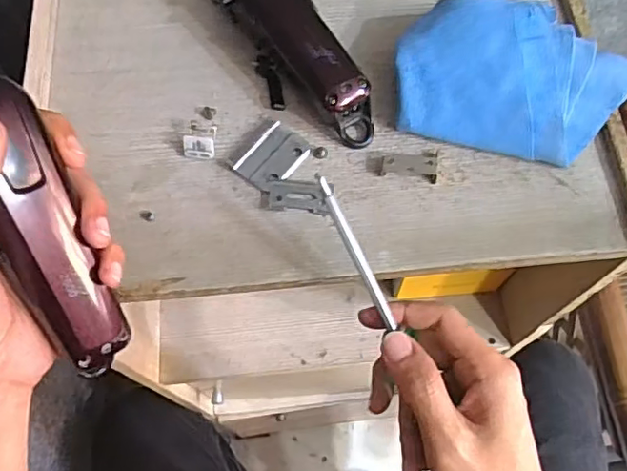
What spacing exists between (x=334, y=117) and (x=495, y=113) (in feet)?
0.339

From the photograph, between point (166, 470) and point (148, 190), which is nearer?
point (148, 190)

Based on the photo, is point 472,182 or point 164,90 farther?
point 164,90

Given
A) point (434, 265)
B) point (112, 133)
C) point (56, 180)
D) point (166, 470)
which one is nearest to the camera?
point (56, 180)

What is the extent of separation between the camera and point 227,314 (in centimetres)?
62.9

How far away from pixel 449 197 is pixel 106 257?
20.9cm

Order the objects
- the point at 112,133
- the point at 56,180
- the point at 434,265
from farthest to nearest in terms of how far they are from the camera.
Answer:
1. the point at 112,133
2. the point at 434,265
3. the point at 56,180

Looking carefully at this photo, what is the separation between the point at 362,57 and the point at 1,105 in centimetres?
23.7

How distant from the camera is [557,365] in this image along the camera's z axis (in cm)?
68.5

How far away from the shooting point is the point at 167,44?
0.425 metres

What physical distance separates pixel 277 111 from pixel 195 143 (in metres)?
0.060

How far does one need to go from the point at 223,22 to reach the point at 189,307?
0.317 meters

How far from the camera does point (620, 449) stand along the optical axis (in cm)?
76.1

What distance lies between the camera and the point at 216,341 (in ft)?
2.022

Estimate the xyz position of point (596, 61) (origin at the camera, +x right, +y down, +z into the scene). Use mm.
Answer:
(183, -113, 362)

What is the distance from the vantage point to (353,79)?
366 mm

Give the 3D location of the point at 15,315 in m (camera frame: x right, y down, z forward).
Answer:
(-0.145, 0.039, 0.292)

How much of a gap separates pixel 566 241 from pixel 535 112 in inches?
3.33

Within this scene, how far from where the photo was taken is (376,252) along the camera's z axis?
1.170 feet

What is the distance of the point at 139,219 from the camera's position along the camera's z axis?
37.1 centimetres

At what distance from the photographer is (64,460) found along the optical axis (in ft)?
2.299

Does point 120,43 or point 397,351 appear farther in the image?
point 120,43

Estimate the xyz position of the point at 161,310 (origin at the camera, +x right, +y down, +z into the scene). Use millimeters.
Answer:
(-163, 81, 631)
